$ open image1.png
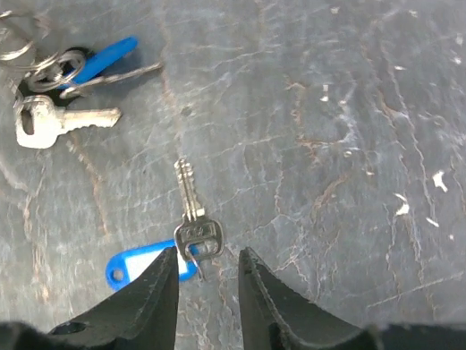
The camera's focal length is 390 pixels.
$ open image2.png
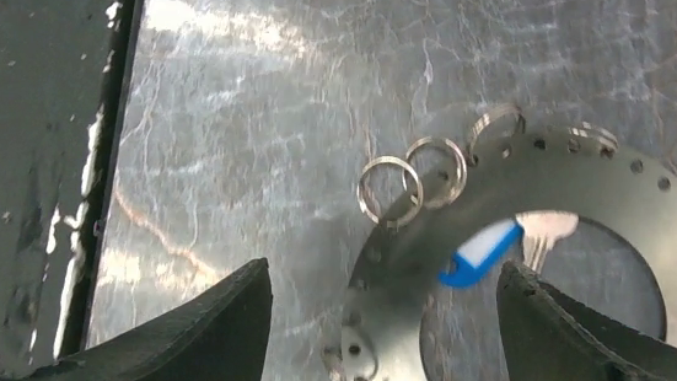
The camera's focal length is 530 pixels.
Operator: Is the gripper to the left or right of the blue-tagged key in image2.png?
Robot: Left.
